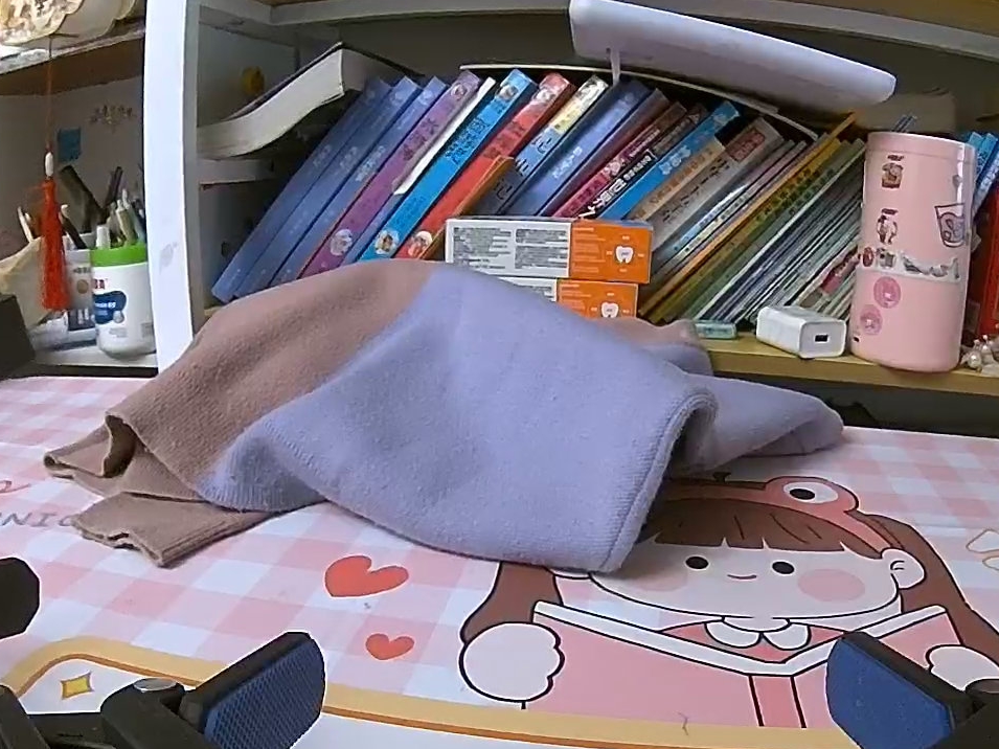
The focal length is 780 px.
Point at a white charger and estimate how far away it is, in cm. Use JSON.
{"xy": [802, 330], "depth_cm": 50.5}
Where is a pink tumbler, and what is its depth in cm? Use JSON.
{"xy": [912, 249], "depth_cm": 47.2}
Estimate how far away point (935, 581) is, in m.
0.307
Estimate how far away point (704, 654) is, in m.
0.258
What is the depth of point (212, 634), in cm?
25.2
